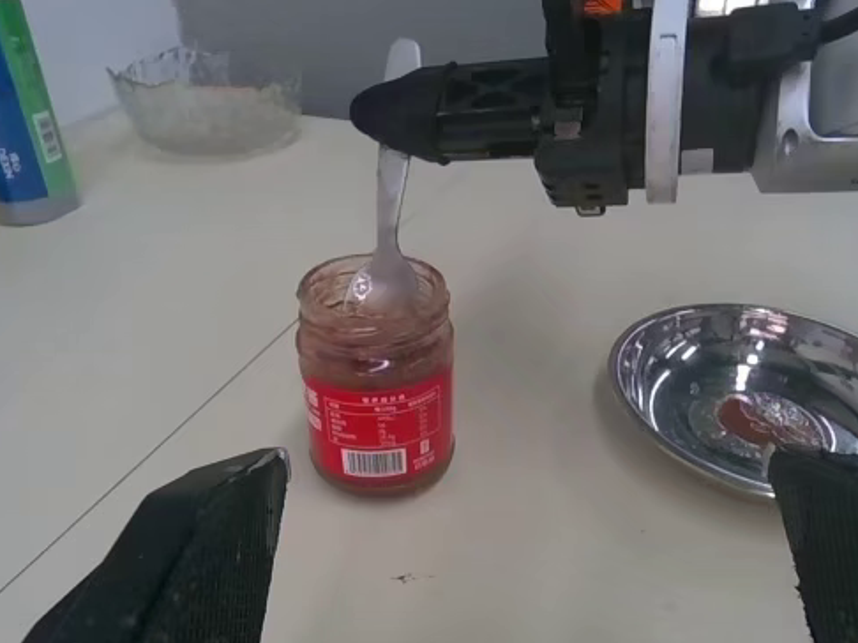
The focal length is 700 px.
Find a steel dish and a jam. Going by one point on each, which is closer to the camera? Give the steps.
Steel dish: at (784, 391), depth ≈ 32.6 cm
Jam: at (375, 377), depth ≈ 24.1 cm
Comparison: 24.1 < 32.6
Answer: jam
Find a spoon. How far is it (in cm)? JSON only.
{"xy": [387, 191], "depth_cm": 24.2}
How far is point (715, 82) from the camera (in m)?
0.200
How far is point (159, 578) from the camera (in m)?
0.064
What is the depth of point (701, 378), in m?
0.331
